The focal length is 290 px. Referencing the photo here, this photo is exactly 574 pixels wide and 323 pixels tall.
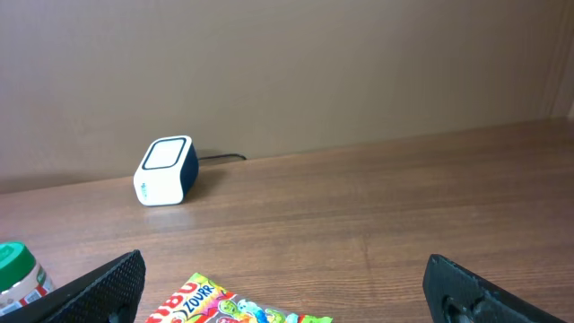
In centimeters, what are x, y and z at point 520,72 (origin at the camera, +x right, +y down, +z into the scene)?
(45.8, -17.1, 55.8)

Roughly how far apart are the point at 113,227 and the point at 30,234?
15.6 centimetres

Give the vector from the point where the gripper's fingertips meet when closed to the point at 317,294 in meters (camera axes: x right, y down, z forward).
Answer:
(0.034, 0.105, 0.208)

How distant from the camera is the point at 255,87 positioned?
1.903 feet

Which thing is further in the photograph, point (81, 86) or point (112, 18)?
point (81, 86)

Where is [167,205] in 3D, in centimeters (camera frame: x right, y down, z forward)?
(-20.9, 8.1, 51.8)

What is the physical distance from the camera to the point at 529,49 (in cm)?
53.9

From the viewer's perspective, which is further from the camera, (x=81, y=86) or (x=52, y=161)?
(x=52, y=161)

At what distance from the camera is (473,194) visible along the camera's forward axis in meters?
0.41

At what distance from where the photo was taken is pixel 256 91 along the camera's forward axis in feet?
1.92

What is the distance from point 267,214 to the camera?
44.5 centimetres

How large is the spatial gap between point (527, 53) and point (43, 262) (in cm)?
89.3

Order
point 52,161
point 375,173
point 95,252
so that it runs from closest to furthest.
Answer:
point 95,252
point 375,173
point 52,161

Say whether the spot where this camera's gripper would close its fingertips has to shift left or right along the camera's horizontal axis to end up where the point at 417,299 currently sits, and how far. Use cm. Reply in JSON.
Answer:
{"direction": "right", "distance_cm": 12.9}

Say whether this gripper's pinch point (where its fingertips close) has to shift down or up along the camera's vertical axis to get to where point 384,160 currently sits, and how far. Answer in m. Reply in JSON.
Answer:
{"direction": "up", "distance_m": 0.035}

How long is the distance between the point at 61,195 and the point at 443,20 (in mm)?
850

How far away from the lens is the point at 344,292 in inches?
11.79

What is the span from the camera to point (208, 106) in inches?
23.58

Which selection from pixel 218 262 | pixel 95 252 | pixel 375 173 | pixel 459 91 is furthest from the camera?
pixel 459 91

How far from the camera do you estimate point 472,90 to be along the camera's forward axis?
575 mm

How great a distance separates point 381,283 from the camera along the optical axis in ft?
0.99

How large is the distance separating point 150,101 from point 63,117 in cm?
19.8

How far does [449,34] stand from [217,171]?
0.52m

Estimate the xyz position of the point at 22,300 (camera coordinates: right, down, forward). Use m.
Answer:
(-0.278, 0.148, 0.307)

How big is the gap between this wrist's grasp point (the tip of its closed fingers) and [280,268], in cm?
26.5

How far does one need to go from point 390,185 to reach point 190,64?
43.0cm

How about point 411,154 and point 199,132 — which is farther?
point 199,132
